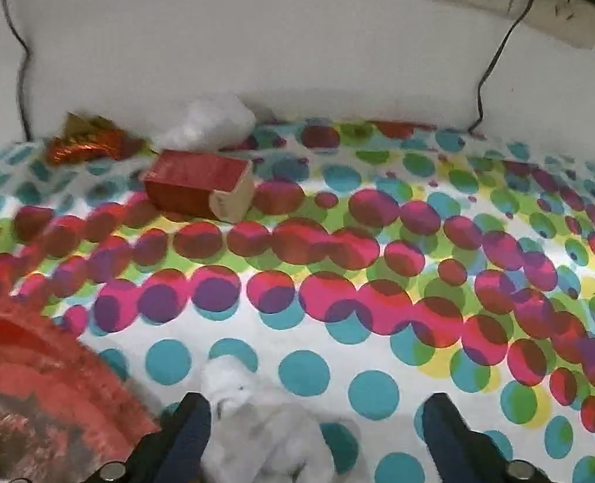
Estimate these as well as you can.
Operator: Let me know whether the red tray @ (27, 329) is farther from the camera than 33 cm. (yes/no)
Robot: no
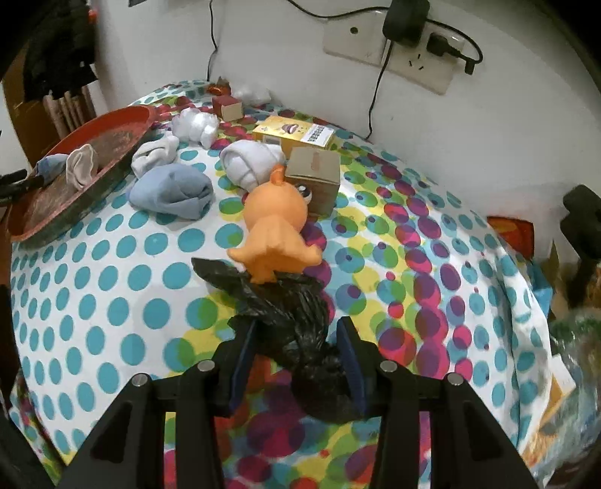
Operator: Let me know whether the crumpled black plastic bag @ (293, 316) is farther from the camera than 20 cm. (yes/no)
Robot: no
